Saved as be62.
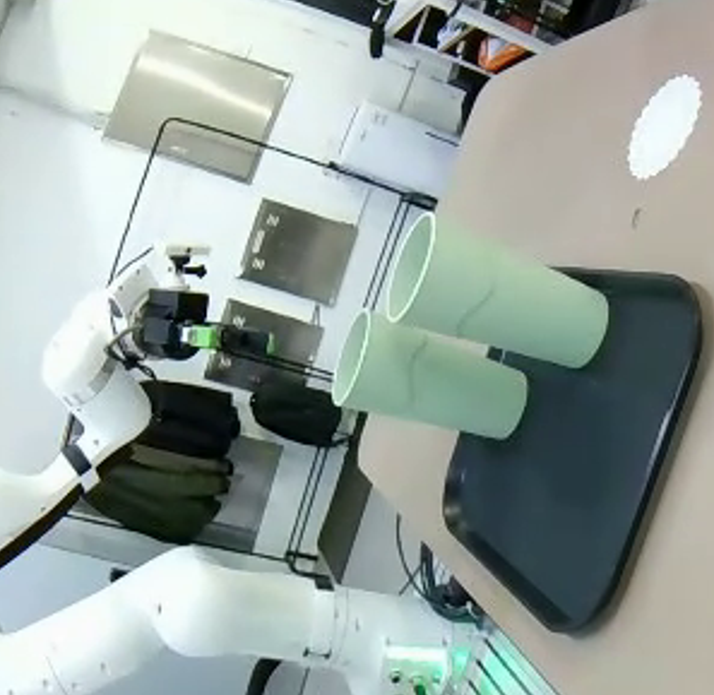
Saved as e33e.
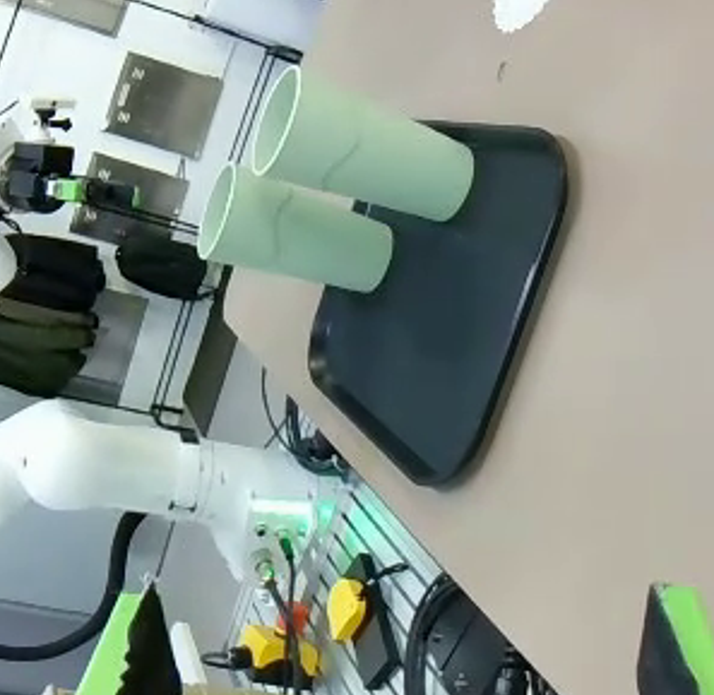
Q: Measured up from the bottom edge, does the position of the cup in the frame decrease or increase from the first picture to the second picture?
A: increase
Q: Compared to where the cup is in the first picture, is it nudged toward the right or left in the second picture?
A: left
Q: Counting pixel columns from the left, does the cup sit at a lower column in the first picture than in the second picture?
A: no
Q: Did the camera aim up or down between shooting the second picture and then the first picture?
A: up
